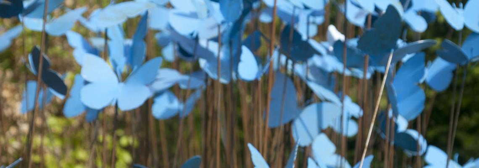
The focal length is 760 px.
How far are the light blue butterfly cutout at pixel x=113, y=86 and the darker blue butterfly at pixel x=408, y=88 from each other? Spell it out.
thirty-nine centimetres
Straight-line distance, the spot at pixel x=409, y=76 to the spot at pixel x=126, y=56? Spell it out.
thirty-nine centimetres
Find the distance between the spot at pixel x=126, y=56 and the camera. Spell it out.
one hundred five centimetres
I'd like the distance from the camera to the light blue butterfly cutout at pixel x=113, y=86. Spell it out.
ninety-nine centimetres
